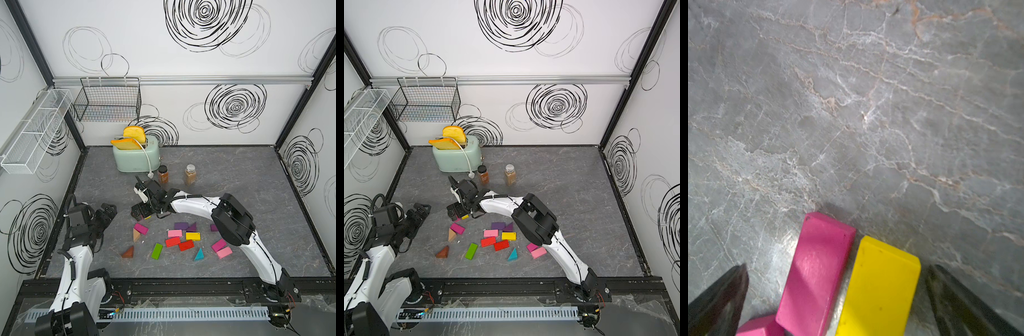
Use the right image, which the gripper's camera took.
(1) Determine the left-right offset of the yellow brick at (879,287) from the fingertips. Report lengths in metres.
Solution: 0.020 to the right
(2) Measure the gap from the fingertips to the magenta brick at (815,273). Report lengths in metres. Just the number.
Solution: 0.017
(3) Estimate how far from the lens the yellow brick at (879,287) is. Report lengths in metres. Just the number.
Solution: 0.093
